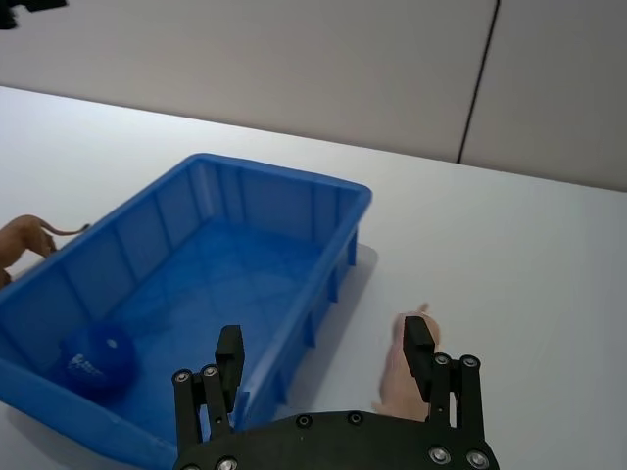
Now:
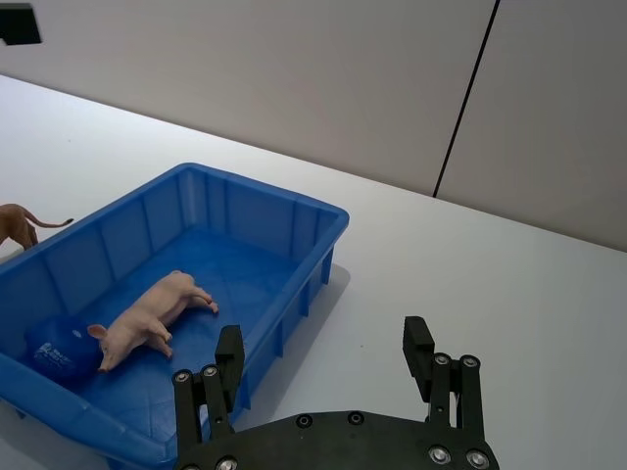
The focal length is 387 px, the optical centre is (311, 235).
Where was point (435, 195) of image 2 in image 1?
[459, 160]
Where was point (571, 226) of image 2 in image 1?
[613, 179]
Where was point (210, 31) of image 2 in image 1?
[207, 14]
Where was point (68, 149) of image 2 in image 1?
[79, 153]
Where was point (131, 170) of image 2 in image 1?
[143, 168]
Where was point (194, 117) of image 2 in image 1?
[201, 106]
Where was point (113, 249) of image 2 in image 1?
[131, 250]
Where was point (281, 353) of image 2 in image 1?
[313, 343]
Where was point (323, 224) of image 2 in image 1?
[345, 203]
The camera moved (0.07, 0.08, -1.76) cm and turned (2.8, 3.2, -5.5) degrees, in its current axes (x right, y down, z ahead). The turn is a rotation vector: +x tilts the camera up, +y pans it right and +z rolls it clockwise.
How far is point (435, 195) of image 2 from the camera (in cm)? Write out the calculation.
Match in image 1: (459, 160)
Lens distortion: small
With the camera's turn undone = (459, 160) rotated by (-2.8, -3.2, 5.5) degrees = (439, 194)
Parallax in x = 439 - 435 = 4 px, too small to triangulate
Depth by eye: about 53.6 cm
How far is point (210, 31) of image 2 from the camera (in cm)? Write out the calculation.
Match in image 1: (207, 14)
Lens distortion: small
With the camera's turn undone = (207, 14) rotated by (-2.8, -3.2, 5.5) degrees = (207, 26)
Parallax in y = 26 - 31 = -5 px, too small to triangulate
Depth by eye: about 54.1 cm
